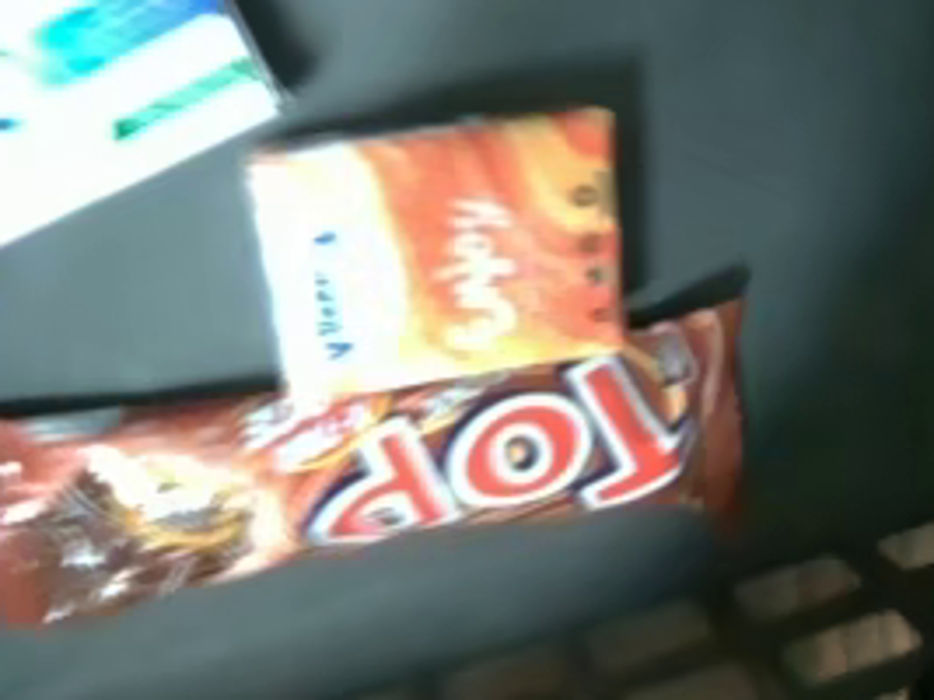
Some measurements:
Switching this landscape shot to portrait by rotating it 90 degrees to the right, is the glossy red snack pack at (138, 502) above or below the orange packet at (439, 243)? Above
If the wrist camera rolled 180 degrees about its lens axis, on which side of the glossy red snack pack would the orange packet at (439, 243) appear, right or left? Left
